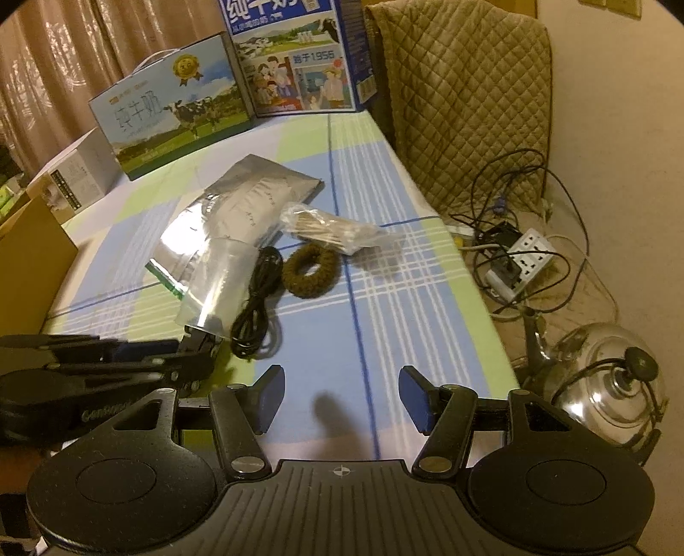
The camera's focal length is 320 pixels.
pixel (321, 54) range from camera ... 39.5 centimeters
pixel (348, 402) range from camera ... 18.8 centimeters
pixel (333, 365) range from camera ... 20.6 centimeters
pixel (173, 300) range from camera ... 27.4 centimeters
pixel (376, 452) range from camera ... 16.5 centimeters
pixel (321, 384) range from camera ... 19.9 centimeters
